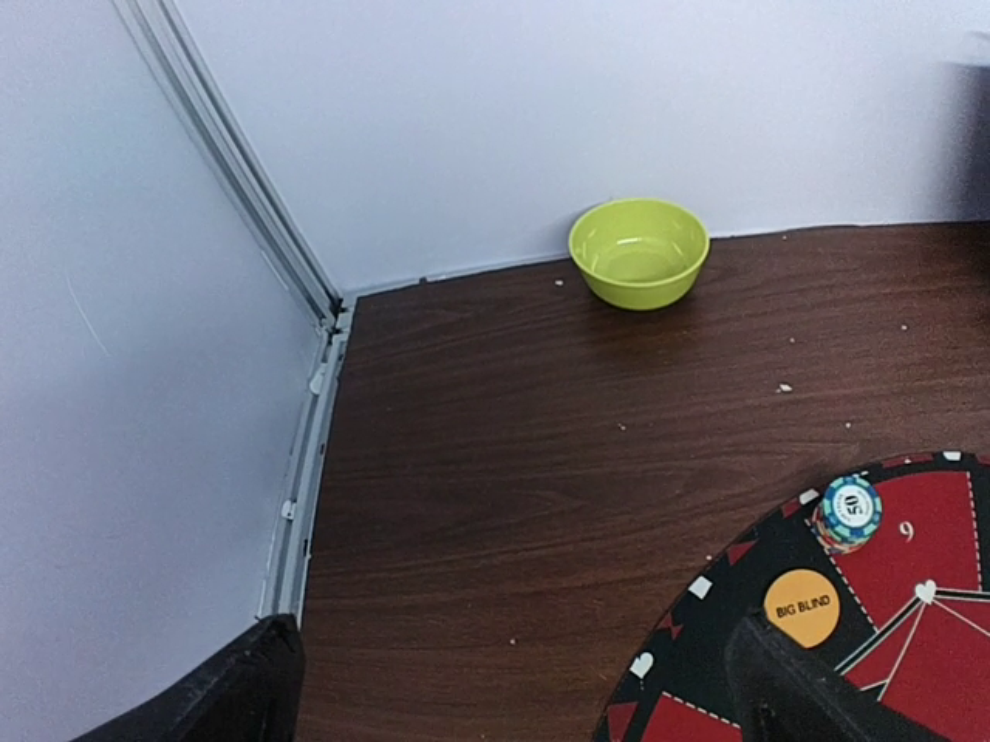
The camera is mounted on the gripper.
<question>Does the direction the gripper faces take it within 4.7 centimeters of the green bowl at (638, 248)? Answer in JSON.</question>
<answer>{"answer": false}</answer>
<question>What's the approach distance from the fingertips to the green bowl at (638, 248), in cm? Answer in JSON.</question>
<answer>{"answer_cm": 38.4}</answer>
